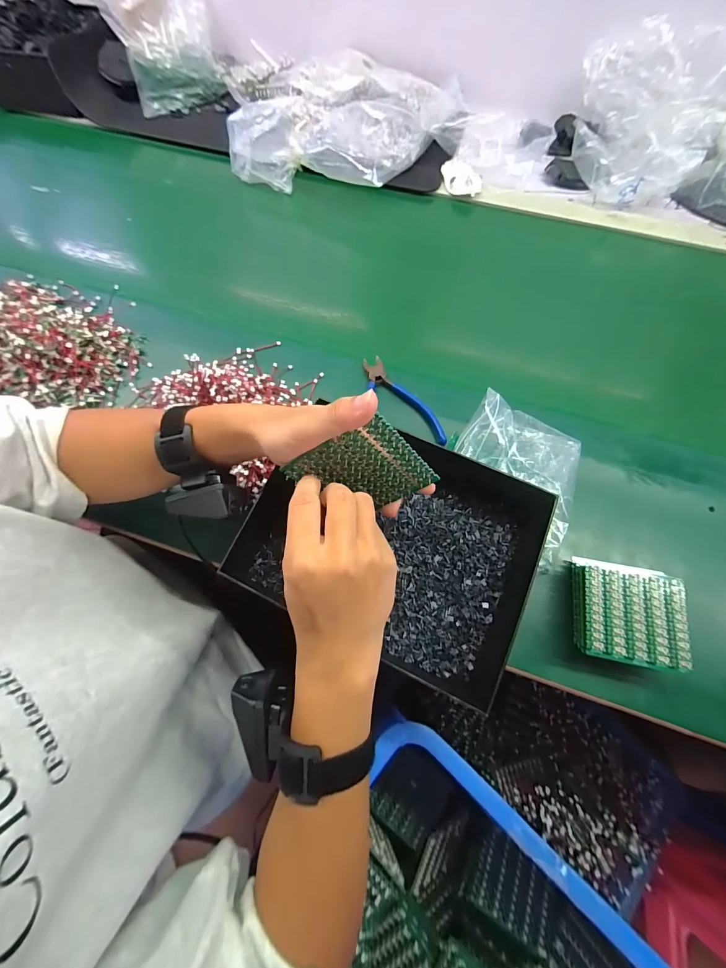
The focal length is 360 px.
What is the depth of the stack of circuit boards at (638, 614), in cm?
33.8
